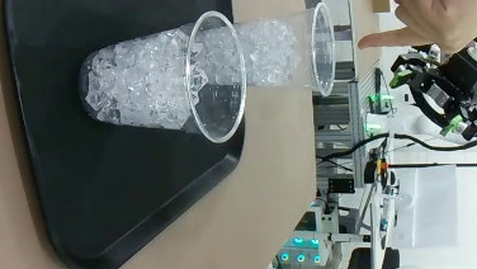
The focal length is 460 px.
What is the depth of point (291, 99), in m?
0.812
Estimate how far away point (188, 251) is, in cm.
50.2
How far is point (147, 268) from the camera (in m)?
0.430
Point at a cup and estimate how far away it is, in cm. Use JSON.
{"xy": [174, 79], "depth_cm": 29.2}
